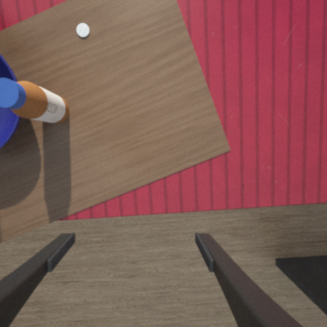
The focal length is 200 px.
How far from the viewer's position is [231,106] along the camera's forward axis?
330 mm

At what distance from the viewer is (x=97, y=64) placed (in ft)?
0.994

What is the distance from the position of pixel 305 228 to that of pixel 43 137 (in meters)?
1.493

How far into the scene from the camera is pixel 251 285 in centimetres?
7.7

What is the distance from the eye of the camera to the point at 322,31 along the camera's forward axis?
12.89 inches

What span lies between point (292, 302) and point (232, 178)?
148.8 centimetres

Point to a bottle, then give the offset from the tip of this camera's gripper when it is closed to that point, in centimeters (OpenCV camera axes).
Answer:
(29,101), offset (-13.4, -11.9, 8.4)

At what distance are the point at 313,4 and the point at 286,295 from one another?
5.165ft

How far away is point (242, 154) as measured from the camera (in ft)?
1.118

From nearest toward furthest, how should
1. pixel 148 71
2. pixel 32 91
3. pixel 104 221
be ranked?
pixel 32 91 → pixel 148 71 → pixel 104 221

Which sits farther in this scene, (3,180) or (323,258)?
(323,258)

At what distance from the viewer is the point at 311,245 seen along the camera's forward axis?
1.293 m

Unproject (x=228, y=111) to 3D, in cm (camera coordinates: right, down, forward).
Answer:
(10.4, -8.5, 33.0)

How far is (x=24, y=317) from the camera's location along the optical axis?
3.954ft

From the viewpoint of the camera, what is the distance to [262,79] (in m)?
0.329

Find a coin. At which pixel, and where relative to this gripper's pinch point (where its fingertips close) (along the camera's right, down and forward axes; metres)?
[83, 30], offset (-0.106, -0.253, 0.166)

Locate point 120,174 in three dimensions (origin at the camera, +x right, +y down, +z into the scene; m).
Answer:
(-0.073, 0.018, 0.327)

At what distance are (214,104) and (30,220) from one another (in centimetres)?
36.8
